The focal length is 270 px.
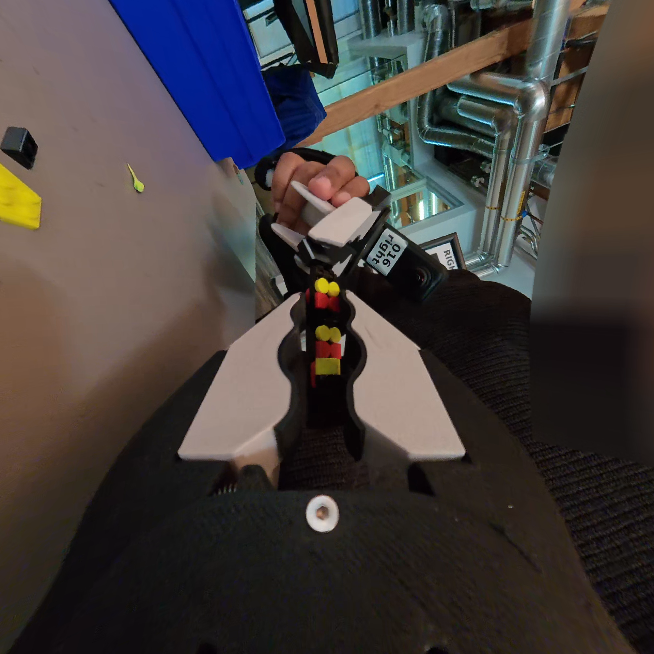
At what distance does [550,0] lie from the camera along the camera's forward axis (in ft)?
5.826

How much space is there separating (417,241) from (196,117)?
3.178m

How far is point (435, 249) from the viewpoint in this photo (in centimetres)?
89.1

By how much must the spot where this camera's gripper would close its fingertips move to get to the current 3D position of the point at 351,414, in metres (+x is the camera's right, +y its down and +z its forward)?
(0.007, 0.038, -0.079)

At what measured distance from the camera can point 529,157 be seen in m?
2.159

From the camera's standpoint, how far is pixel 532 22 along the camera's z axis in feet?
6.264

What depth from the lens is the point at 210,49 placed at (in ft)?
0.902

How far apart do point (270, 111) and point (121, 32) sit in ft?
0.469

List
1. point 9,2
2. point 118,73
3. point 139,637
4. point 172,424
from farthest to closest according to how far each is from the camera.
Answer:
point 118,73, point 9,2, point 172,424, point 139,637

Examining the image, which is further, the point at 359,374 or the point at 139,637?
the point at 359,374

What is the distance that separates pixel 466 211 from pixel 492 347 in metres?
3.364

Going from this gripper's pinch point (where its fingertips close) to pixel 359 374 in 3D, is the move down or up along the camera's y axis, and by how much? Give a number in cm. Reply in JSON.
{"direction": "down", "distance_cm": 3.0}

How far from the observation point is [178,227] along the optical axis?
0.223 meters

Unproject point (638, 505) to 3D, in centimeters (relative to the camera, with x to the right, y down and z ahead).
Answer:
(19.8, 11.4, 17.5)

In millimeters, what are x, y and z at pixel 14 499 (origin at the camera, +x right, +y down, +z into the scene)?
(-91, 50, 80)

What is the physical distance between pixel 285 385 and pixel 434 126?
15.008 ft

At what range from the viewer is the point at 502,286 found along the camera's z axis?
35.6 cm

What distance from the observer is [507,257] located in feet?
9.381

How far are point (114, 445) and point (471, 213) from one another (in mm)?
3625

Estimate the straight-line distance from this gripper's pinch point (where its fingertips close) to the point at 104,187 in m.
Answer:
0.144

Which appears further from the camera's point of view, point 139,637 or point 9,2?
point 9,2

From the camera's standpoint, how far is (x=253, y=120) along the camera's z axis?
0.336 m

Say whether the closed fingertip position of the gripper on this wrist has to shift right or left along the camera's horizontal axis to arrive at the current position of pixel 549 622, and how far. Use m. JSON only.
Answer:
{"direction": "right", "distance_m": 0.031}

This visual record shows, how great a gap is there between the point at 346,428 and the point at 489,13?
4380 mm

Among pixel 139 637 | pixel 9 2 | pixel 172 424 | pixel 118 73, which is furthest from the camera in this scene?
pixel 118 73

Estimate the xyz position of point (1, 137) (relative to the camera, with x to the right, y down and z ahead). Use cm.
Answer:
(-13.2, -7.7, 11.1)

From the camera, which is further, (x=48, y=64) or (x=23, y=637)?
(x=48, y=64)
